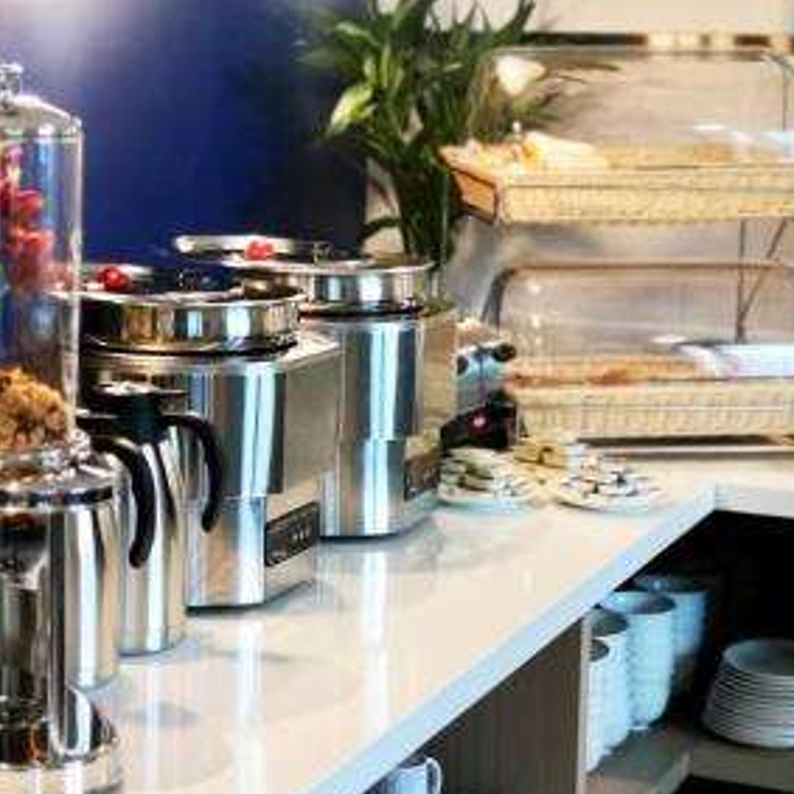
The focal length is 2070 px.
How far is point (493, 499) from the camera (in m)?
2.88
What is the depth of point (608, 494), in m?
2.89
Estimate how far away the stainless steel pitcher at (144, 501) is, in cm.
217.8
